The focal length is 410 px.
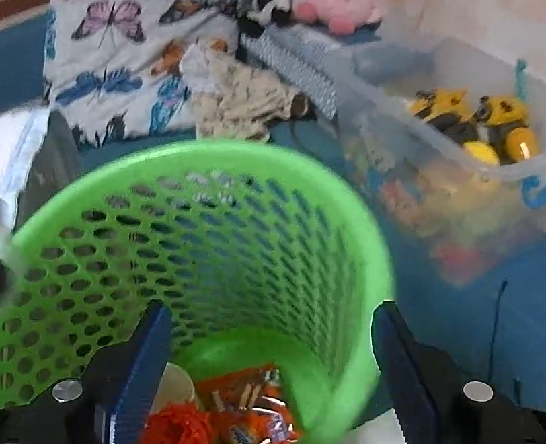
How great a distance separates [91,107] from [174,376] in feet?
2.960

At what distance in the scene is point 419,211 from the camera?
1.984 feet

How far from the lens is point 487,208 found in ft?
1.631

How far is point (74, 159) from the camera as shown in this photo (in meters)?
0.602

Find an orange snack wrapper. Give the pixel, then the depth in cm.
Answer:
[252,422], 36.5 cm

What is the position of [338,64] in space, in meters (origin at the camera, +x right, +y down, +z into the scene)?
(0.118, -0.281, 0.700)

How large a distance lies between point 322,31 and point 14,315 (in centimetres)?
96.9

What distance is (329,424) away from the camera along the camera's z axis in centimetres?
15.1

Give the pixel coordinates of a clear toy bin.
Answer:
(484, 146)

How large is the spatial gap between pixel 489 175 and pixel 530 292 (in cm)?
26.9

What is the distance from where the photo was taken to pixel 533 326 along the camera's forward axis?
51.4cm

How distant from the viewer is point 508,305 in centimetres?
55.0

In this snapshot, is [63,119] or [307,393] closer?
[307,393]

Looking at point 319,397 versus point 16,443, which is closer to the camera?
point 16,443

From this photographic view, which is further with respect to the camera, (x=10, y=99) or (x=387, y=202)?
(x=10, y=99)

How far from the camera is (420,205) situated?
60.0 cm

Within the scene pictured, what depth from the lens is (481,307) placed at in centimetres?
55.5

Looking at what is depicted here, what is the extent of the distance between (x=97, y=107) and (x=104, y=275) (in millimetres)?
836

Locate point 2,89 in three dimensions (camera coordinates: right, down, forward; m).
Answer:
(-0.848, -0.405, 1.047)
